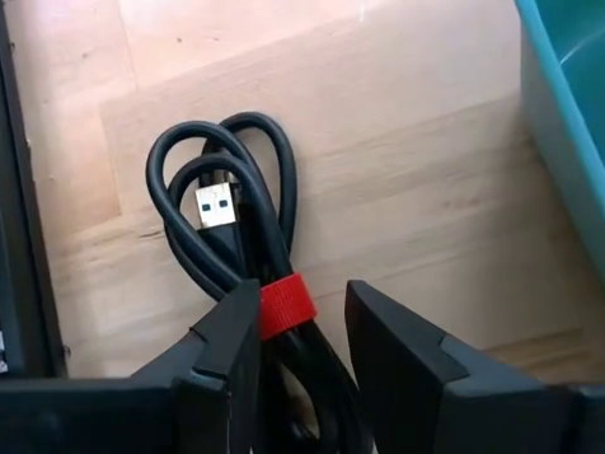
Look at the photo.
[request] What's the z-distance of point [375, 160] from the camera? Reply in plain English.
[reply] 14.4 cm.
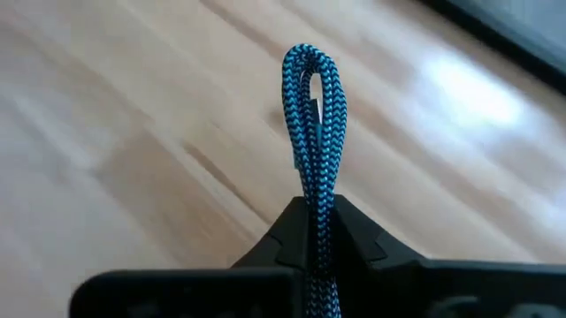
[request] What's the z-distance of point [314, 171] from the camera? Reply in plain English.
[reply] 9.7 cm.
